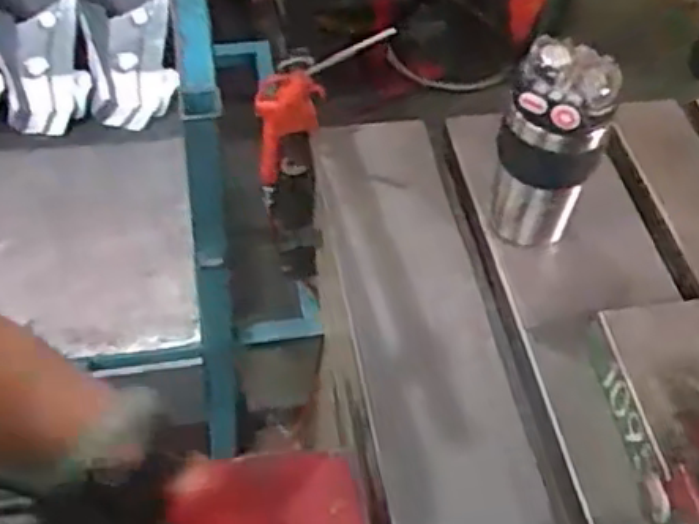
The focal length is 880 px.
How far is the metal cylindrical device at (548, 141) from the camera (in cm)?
72.2
